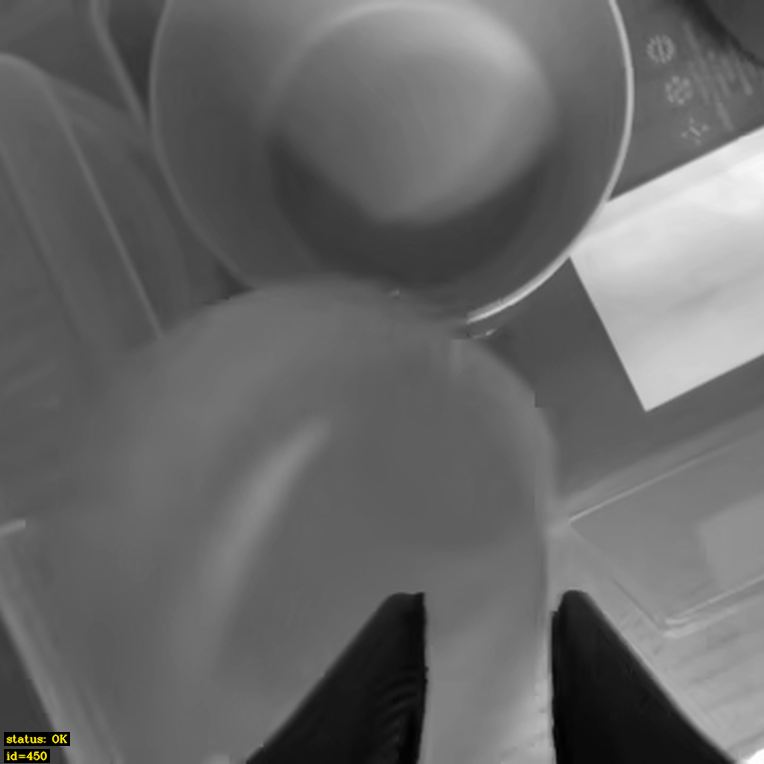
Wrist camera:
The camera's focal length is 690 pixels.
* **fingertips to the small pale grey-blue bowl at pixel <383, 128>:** 17.0 centimetres
